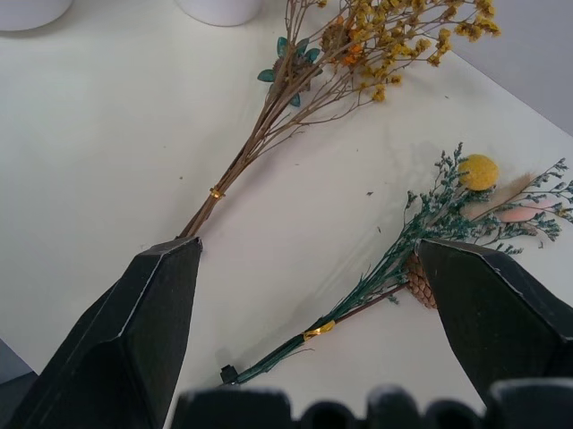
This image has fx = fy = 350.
Does the spot at pixel (132, 84) lie farther from the camera than the spot at pixel (91, 334)? Return a boolean. True
Estimate the distance between the camera and the spot at pixel (555, 148). Use centimetres. Just the number. 34.4
How far back from the lens is the spot at pixel (152, 222) in centimetres? Just the number. 22.1
Depth-wise, which is further back, the spot at pixel (423, 96) or the spot at pixel (507, 342)? spot at pixel (423, 96)
What's the distance to the spot at pixel (341, 290) from the camera position in centimetres? Just the number. 23.5
